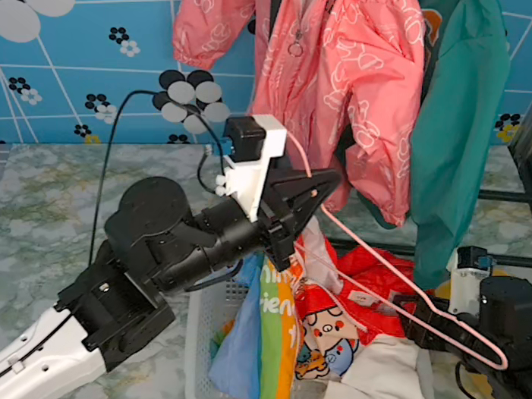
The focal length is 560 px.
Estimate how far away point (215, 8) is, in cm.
91.5
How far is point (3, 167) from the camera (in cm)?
120.4
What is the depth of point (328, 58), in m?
0.676
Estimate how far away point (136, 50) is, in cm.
108.5
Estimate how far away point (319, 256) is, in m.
0.831
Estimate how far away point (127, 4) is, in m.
1.002
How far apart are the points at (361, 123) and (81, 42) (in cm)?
63.4
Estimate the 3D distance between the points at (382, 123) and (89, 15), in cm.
61.7
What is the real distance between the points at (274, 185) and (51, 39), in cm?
72.0
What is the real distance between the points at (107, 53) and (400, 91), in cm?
63.4
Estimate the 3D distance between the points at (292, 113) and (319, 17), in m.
0.181
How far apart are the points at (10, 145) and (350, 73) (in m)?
0.834
